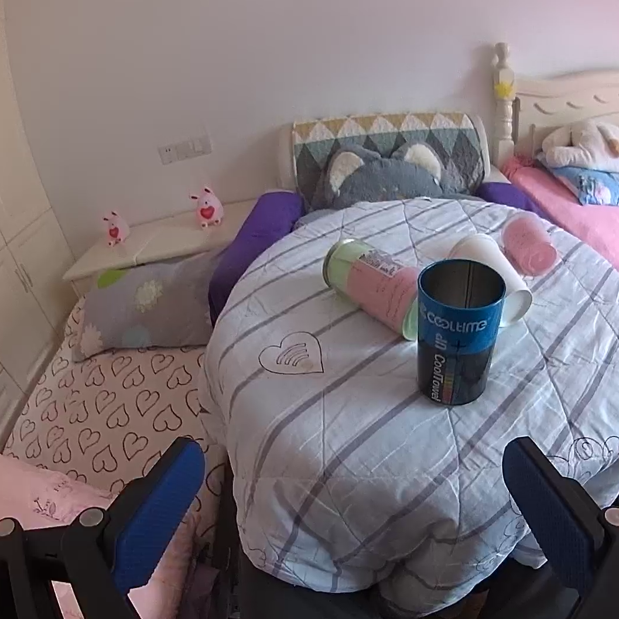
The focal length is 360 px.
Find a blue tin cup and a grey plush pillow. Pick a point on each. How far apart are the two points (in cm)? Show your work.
Blue tin cup: at (461, 296), depth ≈ 28.9 cm
Grey plush pillow: at (155, 303), depth ≈ 105.0 cm
Gap in the image plane ≈ 73.0 cm
Depth gap = 105.0 − 28.9 = 76.1 cm
Straight-line distance = √(gap in the image plane² + depth gap²) = √(73.0² + 76.1²) = 105.5 cm
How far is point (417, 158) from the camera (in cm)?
105.2
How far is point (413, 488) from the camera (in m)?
0.255
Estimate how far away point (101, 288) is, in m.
1.122
